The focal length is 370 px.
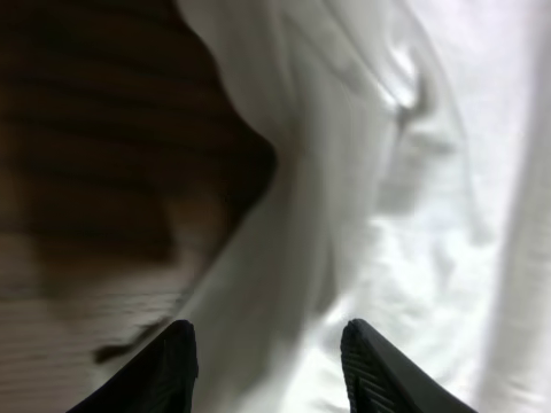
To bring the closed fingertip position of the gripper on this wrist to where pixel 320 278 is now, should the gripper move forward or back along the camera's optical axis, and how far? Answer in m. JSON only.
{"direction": "forward", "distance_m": 0.038}

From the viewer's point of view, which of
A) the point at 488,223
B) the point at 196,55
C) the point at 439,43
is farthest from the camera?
the point at 488,223

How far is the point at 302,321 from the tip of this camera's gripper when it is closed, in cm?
4.1

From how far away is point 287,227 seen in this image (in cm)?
12.6

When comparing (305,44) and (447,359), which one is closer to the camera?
(305,44)

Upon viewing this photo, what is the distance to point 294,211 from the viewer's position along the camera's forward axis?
0.412 feet

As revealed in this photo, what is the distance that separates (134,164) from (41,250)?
1.38 inches

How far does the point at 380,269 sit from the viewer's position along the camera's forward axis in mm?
140

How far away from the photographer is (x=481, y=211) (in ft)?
0.499

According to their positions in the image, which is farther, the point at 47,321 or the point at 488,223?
the point at 488,223

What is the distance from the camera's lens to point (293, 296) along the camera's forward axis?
0.432ft

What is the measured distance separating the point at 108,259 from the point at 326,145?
0.252 feet

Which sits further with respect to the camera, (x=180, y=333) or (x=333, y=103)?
(x=333, y=103)

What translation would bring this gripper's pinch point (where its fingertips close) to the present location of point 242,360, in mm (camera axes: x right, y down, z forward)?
(-9, 20, 35)

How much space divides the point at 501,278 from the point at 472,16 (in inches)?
4.29

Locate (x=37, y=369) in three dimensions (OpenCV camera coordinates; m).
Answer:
(-0.071, 0.048, 0.108)

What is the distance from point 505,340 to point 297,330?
110 mm

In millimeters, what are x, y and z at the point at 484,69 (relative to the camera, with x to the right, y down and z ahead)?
(77, -50, 137)

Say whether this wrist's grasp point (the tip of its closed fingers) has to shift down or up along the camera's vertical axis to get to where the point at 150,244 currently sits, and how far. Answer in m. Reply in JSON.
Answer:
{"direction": "up", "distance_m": 0.022}

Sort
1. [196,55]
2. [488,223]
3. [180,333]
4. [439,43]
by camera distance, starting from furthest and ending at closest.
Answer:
1. [488,223]
2. [439,43]
3. [196,55]
4. [180,333]

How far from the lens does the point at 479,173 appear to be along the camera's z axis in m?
0.147

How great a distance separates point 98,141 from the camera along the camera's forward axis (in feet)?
0.333

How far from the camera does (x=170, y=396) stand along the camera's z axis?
0.074 metres

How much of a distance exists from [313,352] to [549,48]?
0.148 m

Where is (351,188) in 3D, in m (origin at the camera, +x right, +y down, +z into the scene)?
(0.026, -0.006, 0.130)

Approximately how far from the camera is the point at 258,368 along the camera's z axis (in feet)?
0.436

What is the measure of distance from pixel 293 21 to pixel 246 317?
0.096 meters
